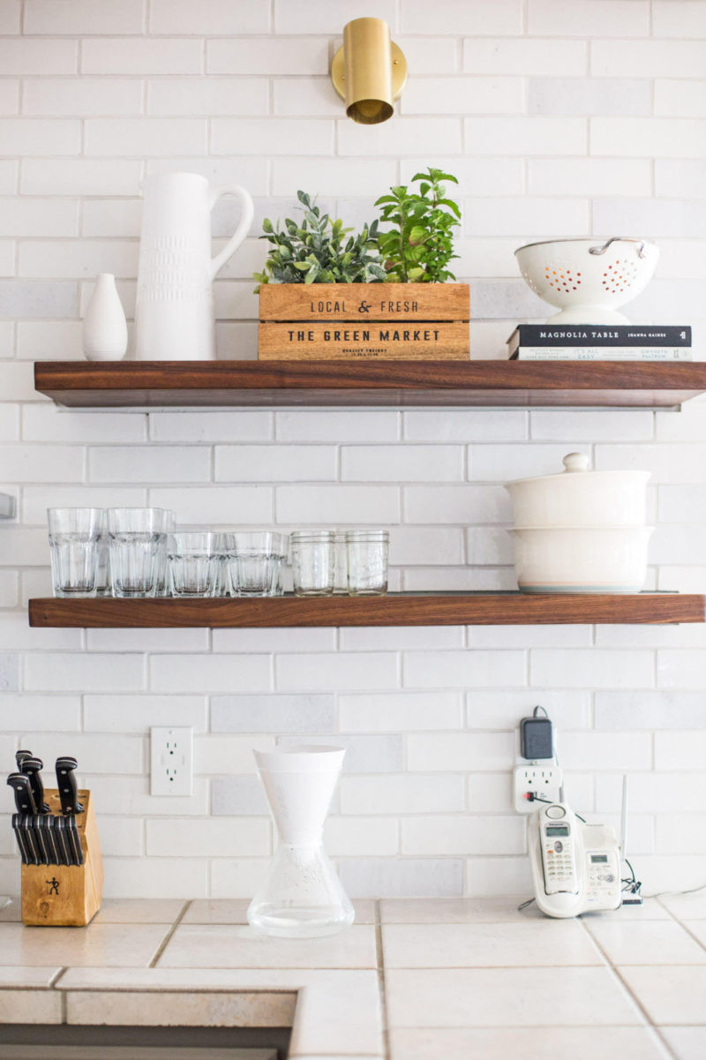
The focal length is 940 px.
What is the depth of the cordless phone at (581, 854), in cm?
155.9
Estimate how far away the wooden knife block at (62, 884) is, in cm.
152.1
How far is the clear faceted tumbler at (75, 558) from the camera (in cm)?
151.0
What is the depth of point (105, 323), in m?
1.541
